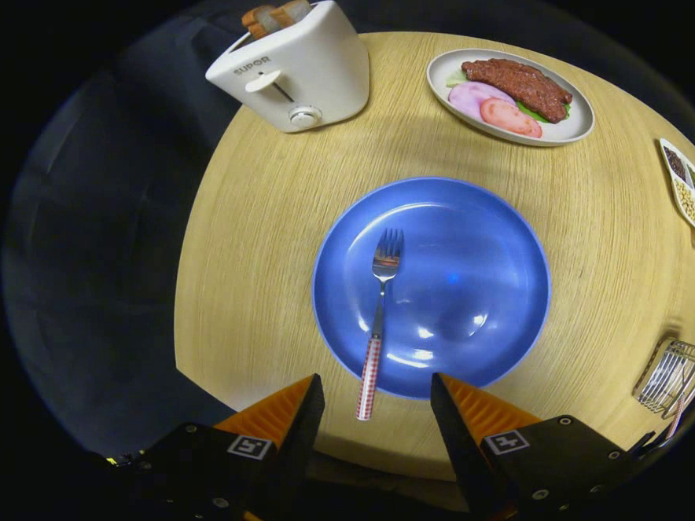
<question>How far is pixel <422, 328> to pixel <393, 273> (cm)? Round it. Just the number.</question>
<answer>6</answer>
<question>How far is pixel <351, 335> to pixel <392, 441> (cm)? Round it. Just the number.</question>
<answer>16</answer>
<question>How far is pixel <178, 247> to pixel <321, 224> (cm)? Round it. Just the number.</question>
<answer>59</answer>
